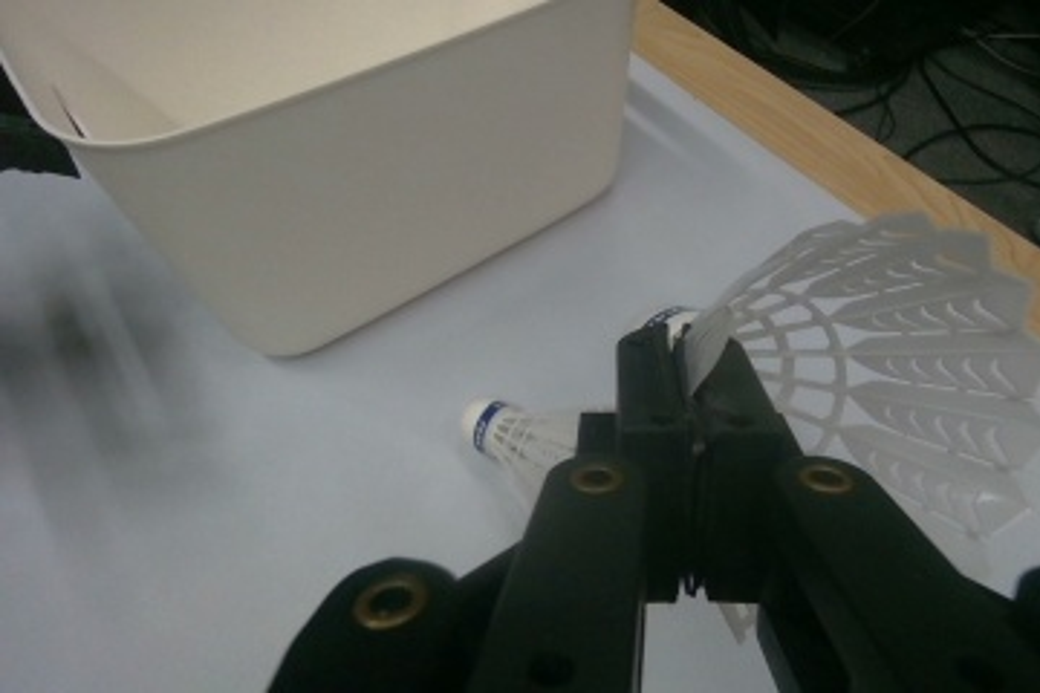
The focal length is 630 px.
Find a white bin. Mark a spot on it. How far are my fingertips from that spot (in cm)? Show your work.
Where the fingertips would meet: pixel (660, 382), depth ≈ 11.2 cm
White bin: pixel (330, 142), depth ≈ 24.1 cm
Forward = object depth - fingertip depth = 24.1 - 11.2 = 12.9 cm
Right of the fingertips ≈ -11.7 cm
Down from the fingertips ≈ -8.5 cm
Distance = sqrt(forward^2 + right^2 + down^2) = sqrt(12.9^2 + (-11.7)^2 + (-8.5)^2) = 19.4 cm
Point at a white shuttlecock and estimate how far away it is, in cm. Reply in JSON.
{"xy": [524, 440], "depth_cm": 26.9}
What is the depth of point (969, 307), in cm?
13.0
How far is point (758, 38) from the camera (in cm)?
150.3
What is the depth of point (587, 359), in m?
0.336
